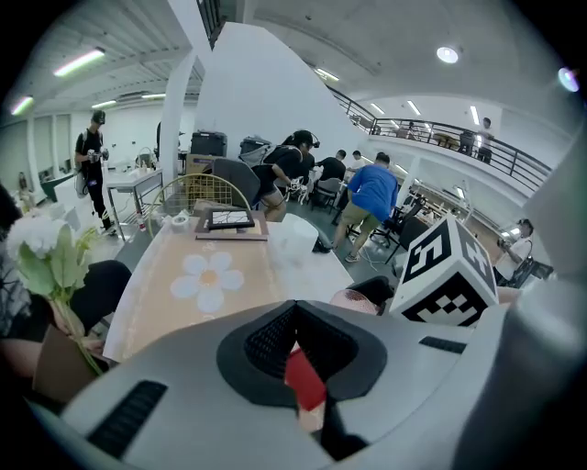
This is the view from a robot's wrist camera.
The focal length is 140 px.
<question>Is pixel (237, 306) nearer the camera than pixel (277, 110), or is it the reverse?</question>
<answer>pixel (237, 306)</answer>
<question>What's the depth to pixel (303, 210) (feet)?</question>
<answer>8.9</answer>
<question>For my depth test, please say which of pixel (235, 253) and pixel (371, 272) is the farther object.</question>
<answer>pixel (371, 272)</answer>
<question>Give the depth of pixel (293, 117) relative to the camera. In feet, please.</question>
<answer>8.0</answer>
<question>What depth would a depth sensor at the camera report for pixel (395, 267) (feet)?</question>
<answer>0.4</answer>
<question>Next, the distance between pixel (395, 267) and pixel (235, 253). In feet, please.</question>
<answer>1.3</answer>
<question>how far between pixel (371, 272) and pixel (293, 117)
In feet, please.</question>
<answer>10.7</answer>
